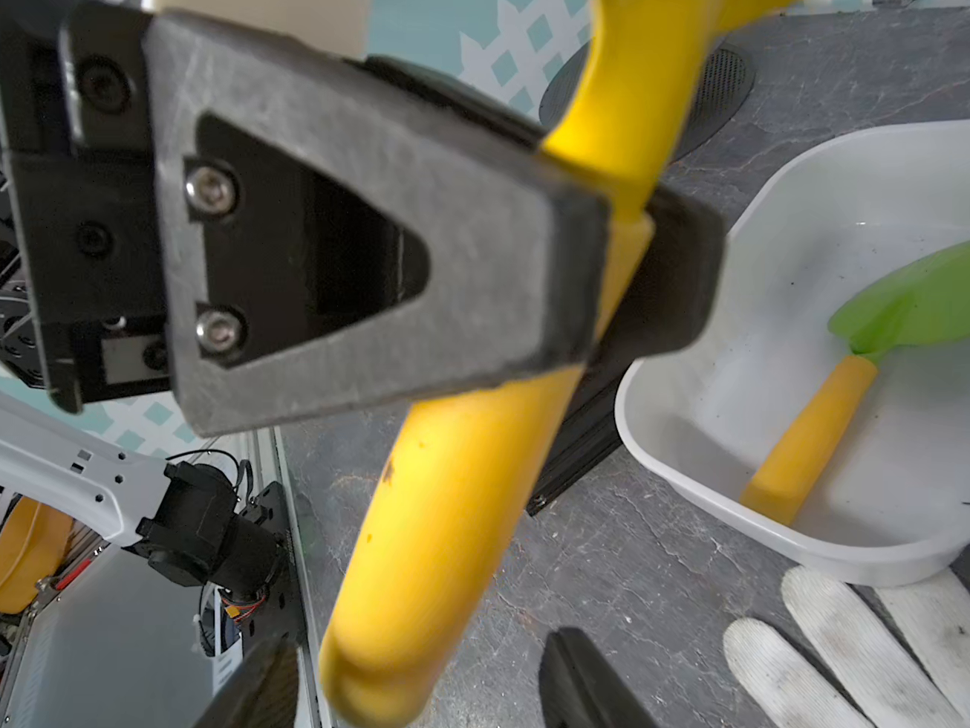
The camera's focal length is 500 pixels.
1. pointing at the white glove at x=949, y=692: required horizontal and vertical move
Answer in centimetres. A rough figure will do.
22 cm to the right / 11 cm down
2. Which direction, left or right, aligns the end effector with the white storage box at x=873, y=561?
right
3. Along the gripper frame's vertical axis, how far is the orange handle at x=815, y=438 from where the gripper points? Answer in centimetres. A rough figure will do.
5 cm down
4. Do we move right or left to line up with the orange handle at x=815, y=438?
right
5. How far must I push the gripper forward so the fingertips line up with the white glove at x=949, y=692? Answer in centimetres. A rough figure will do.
7 cm
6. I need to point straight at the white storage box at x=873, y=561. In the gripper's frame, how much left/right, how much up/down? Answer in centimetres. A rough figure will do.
18 cm to the right / 6 cm down
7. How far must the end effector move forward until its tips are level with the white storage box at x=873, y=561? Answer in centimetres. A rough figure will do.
9 cm
